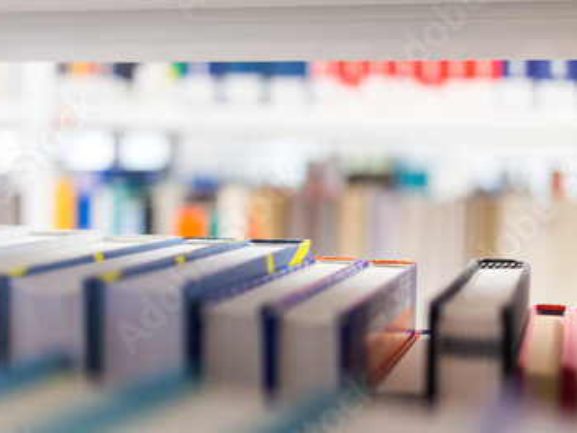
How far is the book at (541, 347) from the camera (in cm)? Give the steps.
Edge pixels: (544, 304), (537, 398)
Physical span ~ 5.1 cm
Span in the image = sqrt((544 - 537)**2 + (398 - 304)**2) = 94 px
Focal length ~ 820 px
Depth = focal length * physical span / span in the image = 820 * 5.1 / 94 = 44.5 cm
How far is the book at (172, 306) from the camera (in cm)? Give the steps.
Edge pixels: (102, 317), (309, 254)
Physical span ~ 12.5 cm
Span in the image = sqrt((309 - 102)**2 + (317 - 254)**2) = 216 px
Depth = focal length * physical span / span in the image = 820 * 12.5 / 216 = 47.5 cm
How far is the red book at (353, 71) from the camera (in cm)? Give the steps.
Edge pixels: (337, 73), (367, 73)
Physical span ~ 7.6 cm
Span in the image = 367 - 337 = 30 px
Depth = focal length * physical span / span in the image = 820 * 7.6 / 30 = 207.7 cm
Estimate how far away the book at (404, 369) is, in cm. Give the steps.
Edge pixels: (422, 330), (422, 396)
Physical span ~ 4.3 cm
Span in the image = 396 - 330 = 66 px
Depth = focal length * physical span / span in the image = 820 * 4.3 / 66 = 53.4 cm
